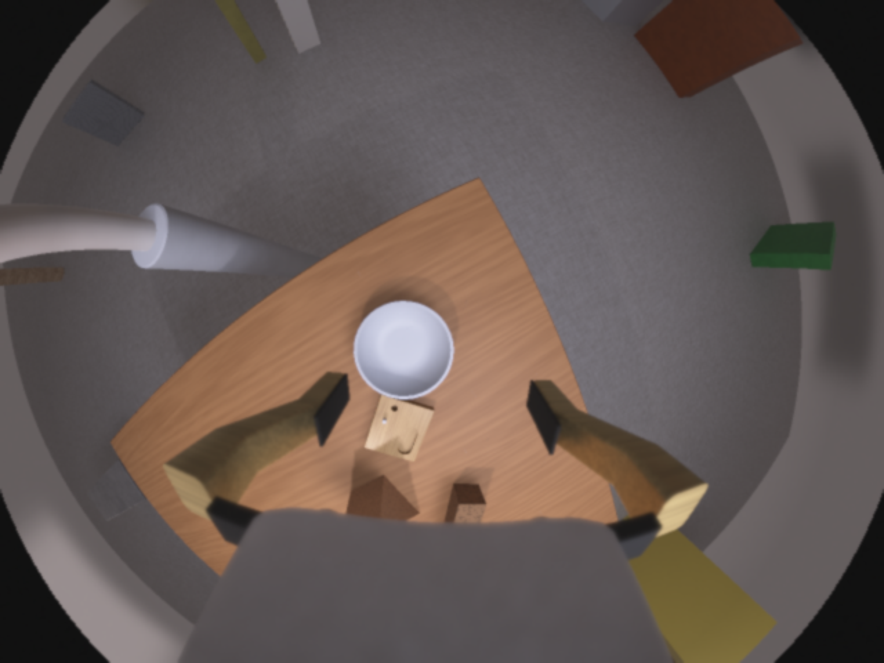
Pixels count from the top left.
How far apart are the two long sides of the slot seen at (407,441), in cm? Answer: 1.7
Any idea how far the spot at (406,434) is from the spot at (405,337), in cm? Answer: 11.5
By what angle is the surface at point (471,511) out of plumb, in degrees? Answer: 88
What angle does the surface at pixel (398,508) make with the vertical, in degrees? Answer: 0
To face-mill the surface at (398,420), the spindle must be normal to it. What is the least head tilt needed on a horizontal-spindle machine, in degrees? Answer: 89
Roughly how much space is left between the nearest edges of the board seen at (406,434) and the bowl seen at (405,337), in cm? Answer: 1.2
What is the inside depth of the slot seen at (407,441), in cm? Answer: 0.6
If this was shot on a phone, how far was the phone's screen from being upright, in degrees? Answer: 79
